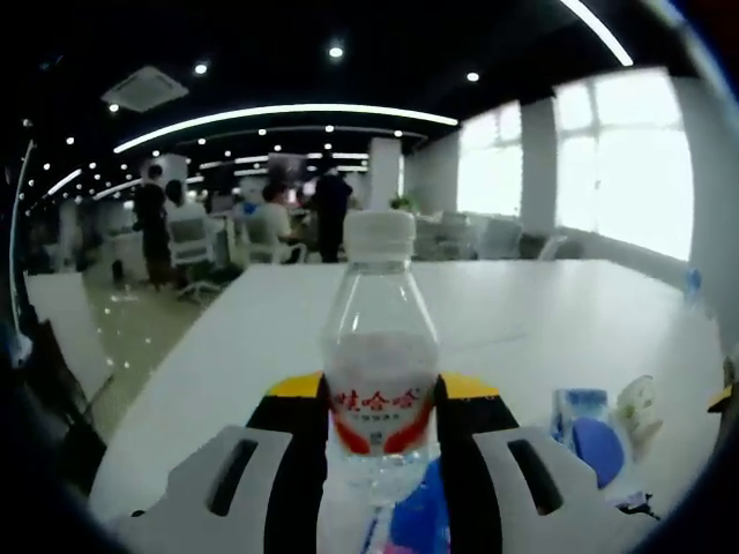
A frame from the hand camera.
How much distance separates the camera from point (425, 129)? Reply in plain English.
=> The camera sees point (425, 129) at a depth of 4.76 meters.
Which sits further from the lens, point (516, 384) or point (228, 105)? Reply in plain English.
=> Of point (228, 105) and point (516, 384), the one with the larger depth is point (228, 105).
Work out how far point (437, 311) is from the camera's viewpoint. Reply in plain English.
=> The camera is separated from point (437, 311) by 0.55 meters.
point (446, 152) vs point (343, 444), which is further away
Reply in plain English.
=> Out of point (446, 152) and point (343, 444), the one further from the camera is point (446, 152).
Looking at this photo, what's the depth of point (171, 276)? Reply in plain English.
=> By my estimate, point (171, 276) is 2.33 meters from the camera.
Point (437, 311) to point (425, 129), how far? Reply in plain English.
=> distance from point (437, 311) to point (425, 129) is roughly 5.39 meters
Measure point (171, 276) to point (228, 105), straight line. Reply in plain English.
=> Between point (171, 276) and point (228, 105), the distance is 2.81 meters.
